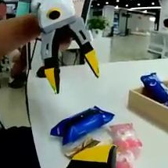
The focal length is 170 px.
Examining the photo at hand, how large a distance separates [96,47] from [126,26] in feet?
10.992

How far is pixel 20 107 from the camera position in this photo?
78.13 inches

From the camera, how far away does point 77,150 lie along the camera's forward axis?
10.33 inches

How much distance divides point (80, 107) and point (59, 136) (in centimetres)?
13.5

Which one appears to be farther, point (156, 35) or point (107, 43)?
point (156, 35)

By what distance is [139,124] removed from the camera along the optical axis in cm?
32.9

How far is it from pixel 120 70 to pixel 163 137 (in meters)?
0.472

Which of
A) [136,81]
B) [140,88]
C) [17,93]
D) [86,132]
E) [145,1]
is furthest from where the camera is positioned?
[145,1]

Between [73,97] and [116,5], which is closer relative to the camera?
[73,97]

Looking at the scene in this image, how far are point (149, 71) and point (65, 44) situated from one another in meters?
0.491

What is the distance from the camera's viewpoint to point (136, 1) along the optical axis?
15.378 ft

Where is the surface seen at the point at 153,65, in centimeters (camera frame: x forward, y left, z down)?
(80.8, -36.3, -9.4)

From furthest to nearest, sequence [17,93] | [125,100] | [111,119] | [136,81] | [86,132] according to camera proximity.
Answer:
[17,93] → [136,81] → [125,100] → [111,119] → [86,132]

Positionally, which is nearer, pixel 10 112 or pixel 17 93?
pixel 10 112

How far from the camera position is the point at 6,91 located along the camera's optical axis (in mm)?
2409

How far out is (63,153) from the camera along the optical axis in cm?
26.5

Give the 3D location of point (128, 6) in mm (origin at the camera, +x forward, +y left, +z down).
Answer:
(4829, -1328, -2533)

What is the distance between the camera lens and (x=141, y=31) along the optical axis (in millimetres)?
4823

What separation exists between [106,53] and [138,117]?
1965 millimetres

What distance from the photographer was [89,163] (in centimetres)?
8.7

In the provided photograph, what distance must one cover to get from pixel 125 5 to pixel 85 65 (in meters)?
4.946

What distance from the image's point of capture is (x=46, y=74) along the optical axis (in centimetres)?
31.1

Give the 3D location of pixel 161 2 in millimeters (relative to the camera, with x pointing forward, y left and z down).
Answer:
(4313, -2285, -2594)
